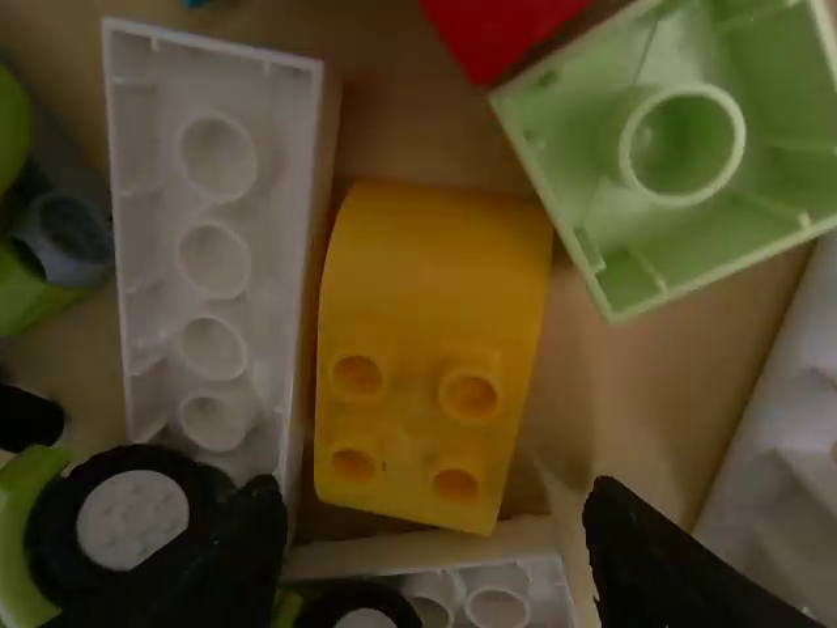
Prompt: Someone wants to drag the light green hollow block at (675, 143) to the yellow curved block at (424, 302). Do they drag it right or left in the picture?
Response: left

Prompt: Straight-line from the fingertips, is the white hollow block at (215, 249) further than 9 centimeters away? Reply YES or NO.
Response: NO

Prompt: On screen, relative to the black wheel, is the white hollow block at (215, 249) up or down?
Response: up

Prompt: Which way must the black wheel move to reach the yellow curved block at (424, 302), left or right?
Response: right

